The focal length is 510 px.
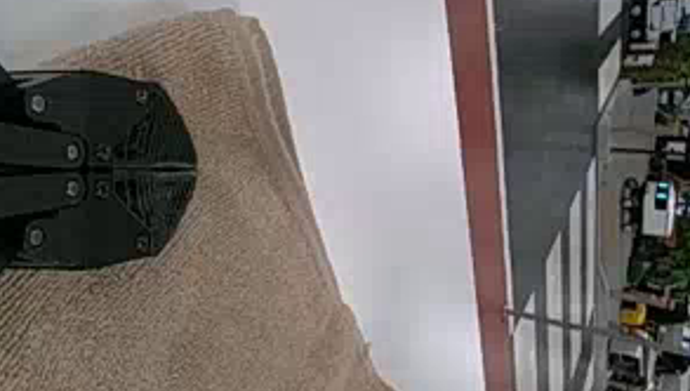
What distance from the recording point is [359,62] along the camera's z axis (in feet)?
1.023

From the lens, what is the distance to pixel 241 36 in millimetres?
209

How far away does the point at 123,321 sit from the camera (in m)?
0.190

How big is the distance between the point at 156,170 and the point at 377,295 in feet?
0.735

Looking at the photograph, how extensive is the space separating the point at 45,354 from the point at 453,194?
1.144 ft

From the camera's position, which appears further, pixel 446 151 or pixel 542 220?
pixel 542 220

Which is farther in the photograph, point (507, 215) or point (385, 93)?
point (507, 215)

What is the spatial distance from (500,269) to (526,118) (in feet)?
3.379

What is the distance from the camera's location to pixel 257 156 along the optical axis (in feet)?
0.752

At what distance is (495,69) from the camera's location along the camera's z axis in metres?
2.757

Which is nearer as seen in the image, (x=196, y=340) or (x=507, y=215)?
(x=196, y=340)

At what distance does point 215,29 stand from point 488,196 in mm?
2810

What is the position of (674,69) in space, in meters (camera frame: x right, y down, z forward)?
(4.673, -1.786, 6.930)

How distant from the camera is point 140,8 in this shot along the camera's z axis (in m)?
0.198

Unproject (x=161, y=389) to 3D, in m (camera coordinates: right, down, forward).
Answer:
(-0.073, 0.077, 0.208)

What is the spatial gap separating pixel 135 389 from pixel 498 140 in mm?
2911

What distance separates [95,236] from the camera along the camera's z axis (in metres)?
0.156

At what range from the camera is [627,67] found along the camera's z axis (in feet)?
22.806

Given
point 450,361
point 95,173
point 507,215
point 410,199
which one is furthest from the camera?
point 507,215

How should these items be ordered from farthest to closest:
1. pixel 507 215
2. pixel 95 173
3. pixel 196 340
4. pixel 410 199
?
pixel 507 215, pixel 410 199, pixel 196 340, pixel 95 173

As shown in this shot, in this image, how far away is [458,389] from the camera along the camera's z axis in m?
0.531

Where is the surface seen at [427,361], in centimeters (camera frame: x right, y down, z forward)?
(7.3, 14.6, 45.4)

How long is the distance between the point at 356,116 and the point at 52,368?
20.7cm
